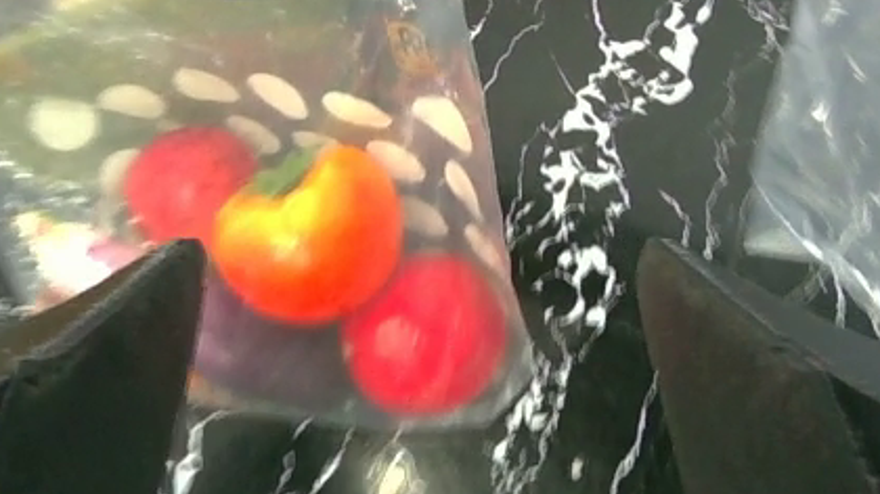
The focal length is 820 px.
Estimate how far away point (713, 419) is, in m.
0.115
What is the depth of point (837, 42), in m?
0.417
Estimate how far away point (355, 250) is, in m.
0.341
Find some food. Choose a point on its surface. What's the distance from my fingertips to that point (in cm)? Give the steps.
Where the fingertips would meet: pixel (419, 260), depth ≈ 14.9 cm
Food: pixel (424, 348), depth ≈ 36.0 cm
Forward = object depth − fingertip depth = 36.0 − 14.9 = 21.1 cm
Right of the fingertips ≈ 0.0 cm
Down from the fingertips ≈ 6.6 cm
Distance = √(forward² + right² + down²) = √(21.1² + 0.0² + 6.6²) = 22.1 cm
